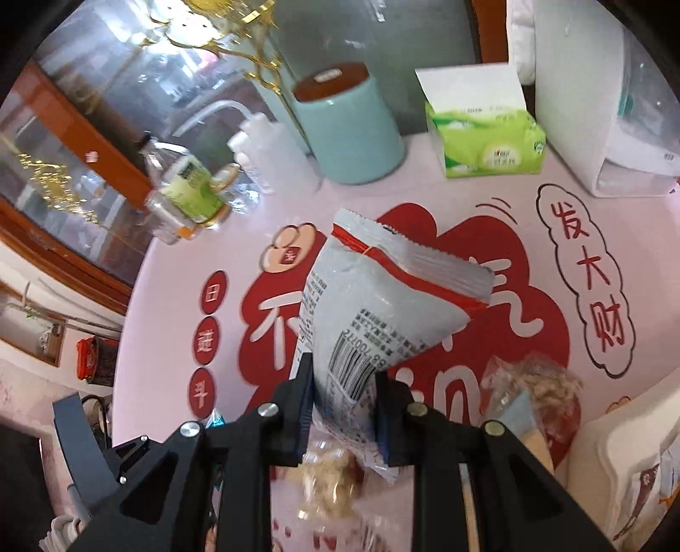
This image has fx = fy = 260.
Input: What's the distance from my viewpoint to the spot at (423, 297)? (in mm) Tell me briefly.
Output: The range from the camera to the spot at (423, 297) is 74 mm.
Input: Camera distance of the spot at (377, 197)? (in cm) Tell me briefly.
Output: The spot at (377, 197) has a depth from the camera of 28 cm.
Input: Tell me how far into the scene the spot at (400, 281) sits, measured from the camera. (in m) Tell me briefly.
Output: The spot at (400, 281) appears at a camera distance of 0.08 m.
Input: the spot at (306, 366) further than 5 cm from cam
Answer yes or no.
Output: Yes.
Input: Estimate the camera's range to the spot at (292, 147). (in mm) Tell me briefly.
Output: In this image, the depth of the spot at (292, 147) is roughly 274 mm.
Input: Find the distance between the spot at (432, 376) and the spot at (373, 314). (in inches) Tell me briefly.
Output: The spot at (373, 314) lies at a distance from the spot at (432, 376) of about 5 in.
